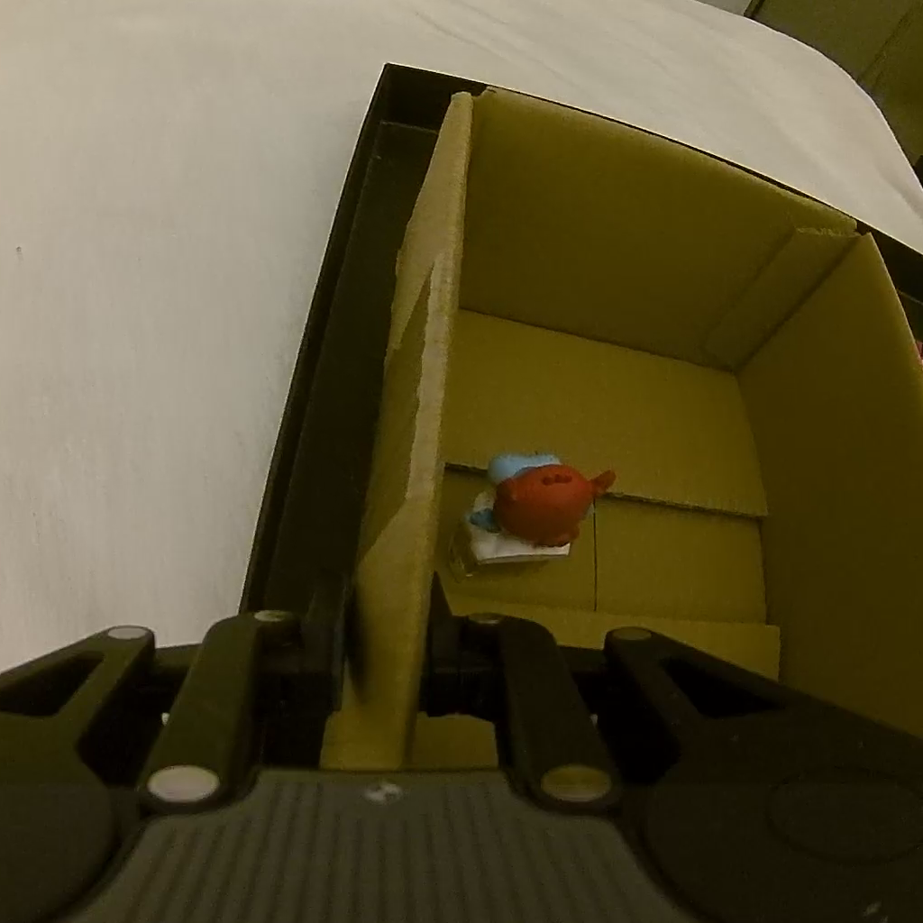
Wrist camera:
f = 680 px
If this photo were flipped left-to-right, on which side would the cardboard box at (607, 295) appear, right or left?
left
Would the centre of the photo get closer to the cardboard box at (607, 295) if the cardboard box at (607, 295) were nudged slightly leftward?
yes
